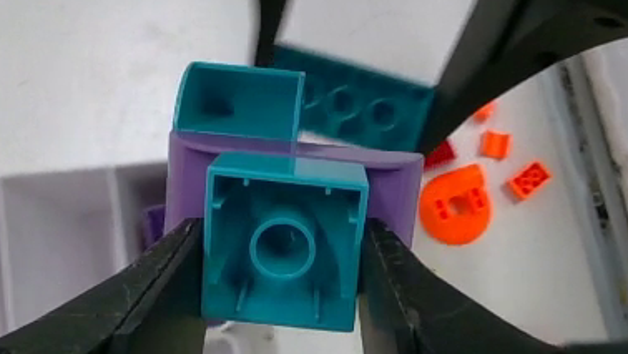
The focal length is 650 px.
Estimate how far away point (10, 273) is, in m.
0.306
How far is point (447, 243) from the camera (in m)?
0.413
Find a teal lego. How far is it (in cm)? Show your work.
Location: (284, 216)
Opposite edges: (274, 323), (290, 158)
Apparent size = √((290 − 274)² + (323 − 158)²) = 166 px
Physical size ≈ 3.4 cm
Distance from the camera = focal length × physical size ÷ apparent size = 650 × 3.4 ÷ 166 = 13.3 cm
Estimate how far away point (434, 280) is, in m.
0.102
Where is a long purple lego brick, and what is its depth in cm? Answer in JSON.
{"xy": [394, 172], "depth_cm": 15.2}
